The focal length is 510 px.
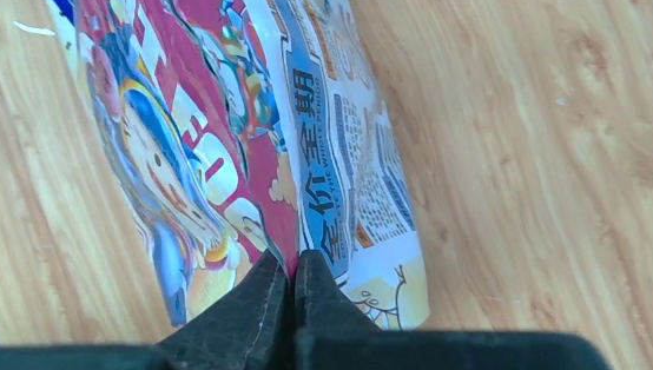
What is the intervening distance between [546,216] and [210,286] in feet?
1.062

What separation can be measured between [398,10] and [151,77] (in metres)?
0.315

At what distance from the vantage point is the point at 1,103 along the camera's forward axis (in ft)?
1.341

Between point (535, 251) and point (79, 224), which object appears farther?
point (535, 251)

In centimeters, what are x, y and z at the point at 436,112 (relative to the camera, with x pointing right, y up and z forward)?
(9.4, 6.2, 43.6)

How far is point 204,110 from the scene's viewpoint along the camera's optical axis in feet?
0.531

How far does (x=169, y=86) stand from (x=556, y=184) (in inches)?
14.49

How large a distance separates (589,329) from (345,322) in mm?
413

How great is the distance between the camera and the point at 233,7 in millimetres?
155

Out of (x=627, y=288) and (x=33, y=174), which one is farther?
(x=627, y=288)

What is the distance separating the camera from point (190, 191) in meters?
0.181

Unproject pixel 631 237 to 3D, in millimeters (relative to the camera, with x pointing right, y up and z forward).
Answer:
(263, -45, 437)

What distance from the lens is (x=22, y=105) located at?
0.410 metres

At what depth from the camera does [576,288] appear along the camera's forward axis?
0.429 m

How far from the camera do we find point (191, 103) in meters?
0.165

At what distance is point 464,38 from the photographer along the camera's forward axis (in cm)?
44.5

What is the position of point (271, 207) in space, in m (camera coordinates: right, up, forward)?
(-0.016, -0.007, 0.150)

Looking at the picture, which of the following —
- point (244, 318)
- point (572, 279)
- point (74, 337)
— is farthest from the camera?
point (572, 279)

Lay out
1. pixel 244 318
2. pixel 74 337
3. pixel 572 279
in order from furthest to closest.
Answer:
pixel 572 279 > pixel 74 337 > pixel 244 318

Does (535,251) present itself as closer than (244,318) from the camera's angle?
No

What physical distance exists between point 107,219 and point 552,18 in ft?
1.373

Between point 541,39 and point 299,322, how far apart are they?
43.2 centimetres

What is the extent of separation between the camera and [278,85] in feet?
0.508
